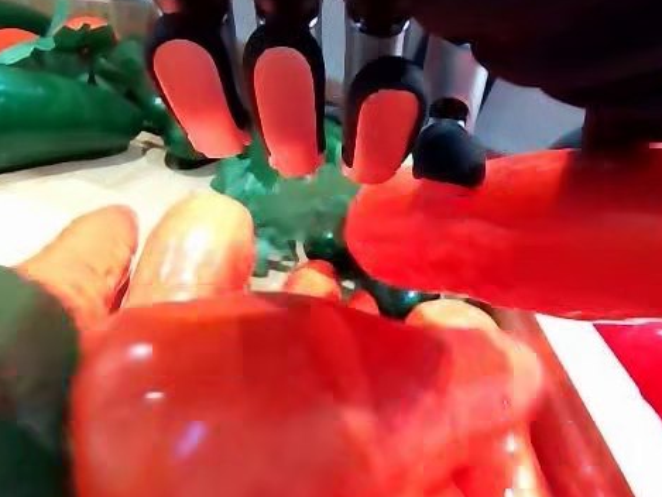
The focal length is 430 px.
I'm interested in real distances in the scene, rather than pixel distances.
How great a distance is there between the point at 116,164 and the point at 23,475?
24.0cm

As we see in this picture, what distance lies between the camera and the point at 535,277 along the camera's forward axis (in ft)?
0.34

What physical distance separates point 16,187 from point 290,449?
21.8cm

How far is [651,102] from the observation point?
0.06 meters

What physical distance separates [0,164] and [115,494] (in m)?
0.21

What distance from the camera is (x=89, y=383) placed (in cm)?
7.8

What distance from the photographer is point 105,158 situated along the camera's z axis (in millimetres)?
275

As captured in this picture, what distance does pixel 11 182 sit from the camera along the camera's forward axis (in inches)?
8.77

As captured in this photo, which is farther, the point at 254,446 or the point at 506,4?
the point at 254,446

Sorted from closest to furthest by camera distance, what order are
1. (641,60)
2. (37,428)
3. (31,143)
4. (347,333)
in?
(641,60) → (37,428) → (347,333) → (31,143)

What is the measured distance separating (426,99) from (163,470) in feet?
0.29

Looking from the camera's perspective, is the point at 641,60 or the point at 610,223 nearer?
the point at 641,60

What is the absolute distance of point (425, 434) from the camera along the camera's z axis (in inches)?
3.52

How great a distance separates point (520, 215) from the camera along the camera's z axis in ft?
0.34

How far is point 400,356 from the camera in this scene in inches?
3.80

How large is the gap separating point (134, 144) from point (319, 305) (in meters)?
0.26

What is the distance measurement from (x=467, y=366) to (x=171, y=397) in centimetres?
6.3

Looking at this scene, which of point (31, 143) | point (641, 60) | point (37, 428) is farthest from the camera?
point (31, 143)

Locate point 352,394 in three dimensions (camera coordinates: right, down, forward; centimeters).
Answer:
(0.4, 2.9, 8.7)

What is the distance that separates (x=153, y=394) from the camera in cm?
7.6

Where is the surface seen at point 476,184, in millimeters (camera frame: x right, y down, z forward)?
(38, -17, 111)

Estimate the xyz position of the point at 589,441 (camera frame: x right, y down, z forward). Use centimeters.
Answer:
(6.7, 5.0, 11.1)

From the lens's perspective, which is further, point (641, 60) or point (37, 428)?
point (37, 428)
